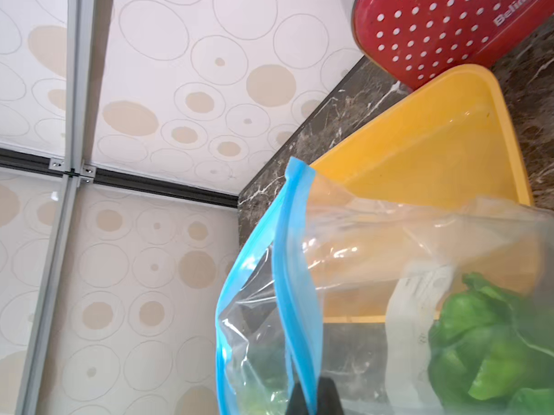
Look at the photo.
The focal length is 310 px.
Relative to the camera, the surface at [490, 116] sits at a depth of 34.0 cm.
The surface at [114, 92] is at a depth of 65.9 cm.
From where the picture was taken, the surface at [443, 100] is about 35.5 cm away.
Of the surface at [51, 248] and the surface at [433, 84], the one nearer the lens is the surface at [433, 84].
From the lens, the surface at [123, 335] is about 75.5 cm away.
